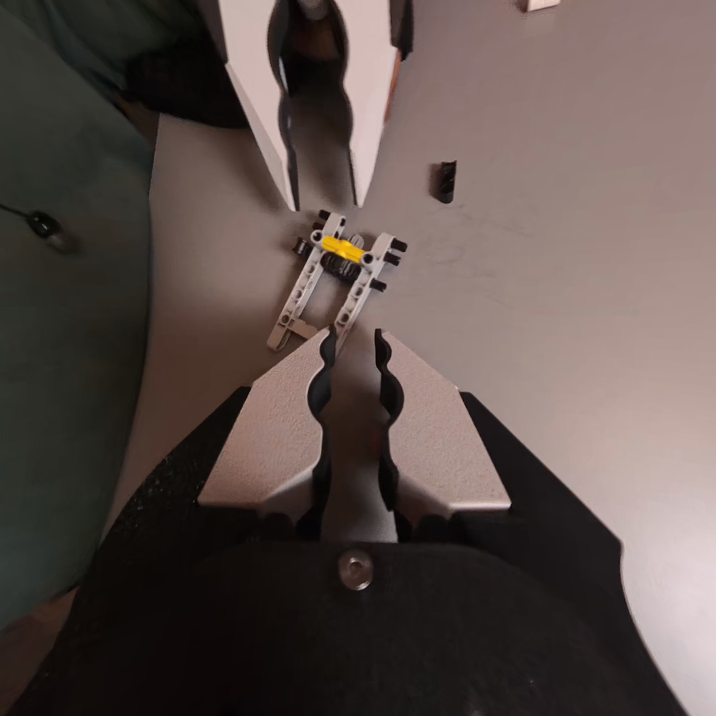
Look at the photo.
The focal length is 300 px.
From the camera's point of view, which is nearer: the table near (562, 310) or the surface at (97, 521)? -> table near (562, 310)
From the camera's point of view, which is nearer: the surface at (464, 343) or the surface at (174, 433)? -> surface at (464, 343)
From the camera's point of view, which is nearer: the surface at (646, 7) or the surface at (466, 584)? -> surface at (466, 584)
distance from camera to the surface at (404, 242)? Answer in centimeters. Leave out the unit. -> 17.5
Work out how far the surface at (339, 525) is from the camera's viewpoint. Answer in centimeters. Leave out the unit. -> 15.4
